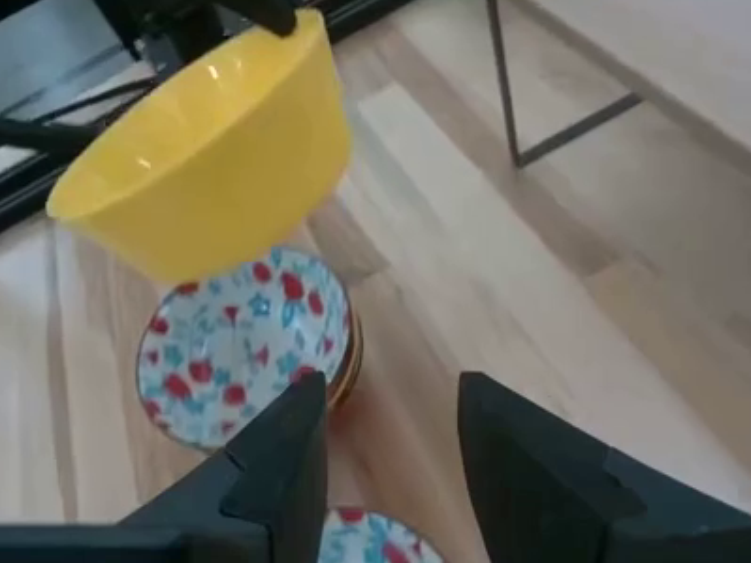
From the jaws, how far left or right is the patterned mini bowl near (x=249, y=328) in millimetres? Number only. Positive means left.
63
Looking at the image, how far left or right of the fingertips is the yellow bowl near (x=211, y=168) in millimetres? Number only. Positive means left.
46
According to the camera on the gripper, do we move up or down to point at the yellow bowl near (x=211, y=168)?
up
